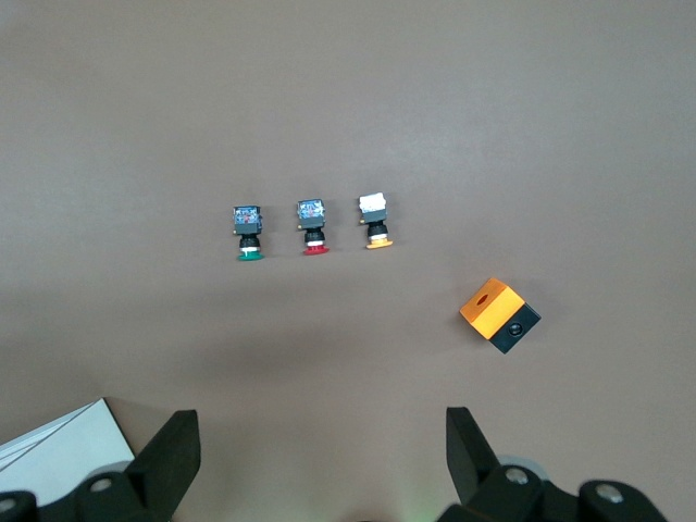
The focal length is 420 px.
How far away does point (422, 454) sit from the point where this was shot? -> Roughly 26.7 in.
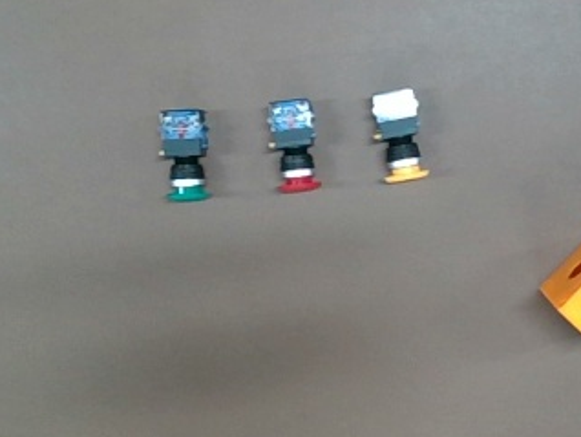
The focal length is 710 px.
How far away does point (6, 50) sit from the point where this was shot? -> Roughly 25.7 in.
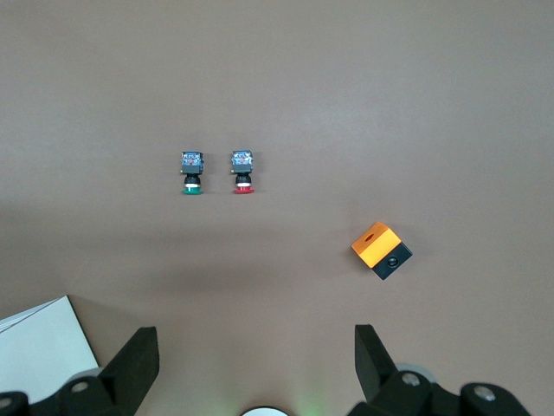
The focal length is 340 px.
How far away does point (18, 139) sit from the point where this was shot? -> Roughly 25.5 in.
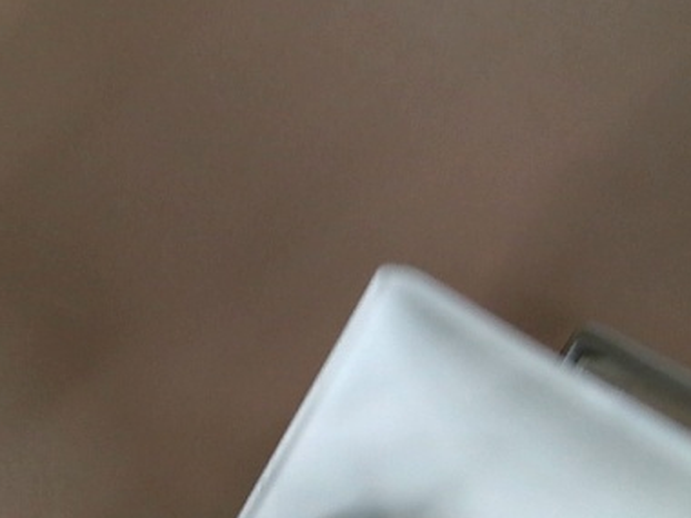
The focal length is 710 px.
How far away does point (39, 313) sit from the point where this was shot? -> Roughly 17.6 in.
